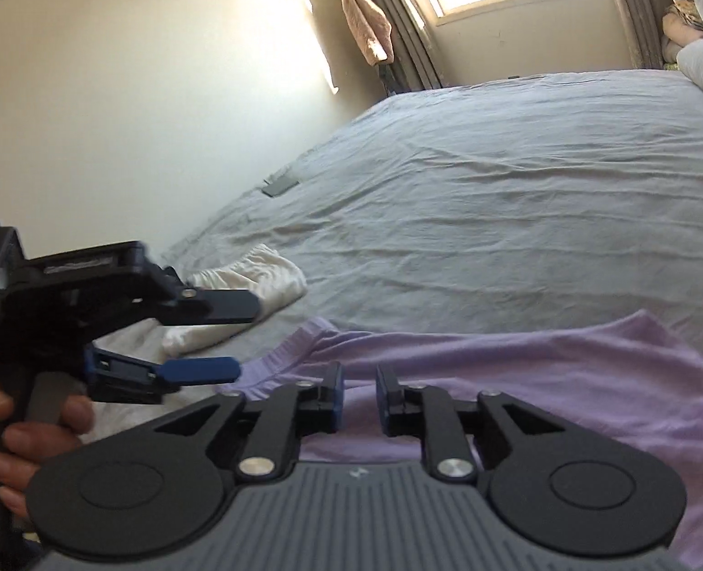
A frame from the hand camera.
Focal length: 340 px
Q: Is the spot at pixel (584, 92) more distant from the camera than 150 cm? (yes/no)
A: No
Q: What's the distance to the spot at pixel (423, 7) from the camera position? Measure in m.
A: 1.842 m
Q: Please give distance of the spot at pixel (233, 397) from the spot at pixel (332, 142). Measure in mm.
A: 1188 mm
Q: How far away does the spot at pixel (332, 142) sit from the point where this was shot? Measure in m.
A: 1.139 m
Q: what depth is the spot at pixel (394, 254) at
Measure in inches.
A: 14.3 in
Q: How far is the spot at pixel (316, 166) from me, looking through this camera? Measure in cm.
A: 93.5 cm
